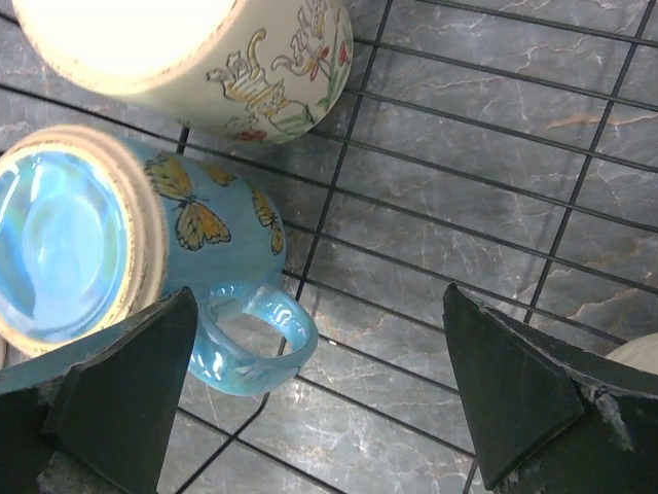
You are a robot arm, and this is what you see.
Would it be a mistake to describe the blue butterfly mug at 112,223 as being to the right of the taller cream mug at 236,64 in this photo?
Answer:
yes
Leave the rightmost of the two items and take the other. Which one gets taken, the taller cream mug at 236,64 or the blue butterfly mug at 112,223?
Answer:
the blue butterfly mug
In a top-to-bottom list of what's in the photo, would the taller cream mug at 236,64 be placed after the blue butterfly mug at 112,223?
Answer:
no
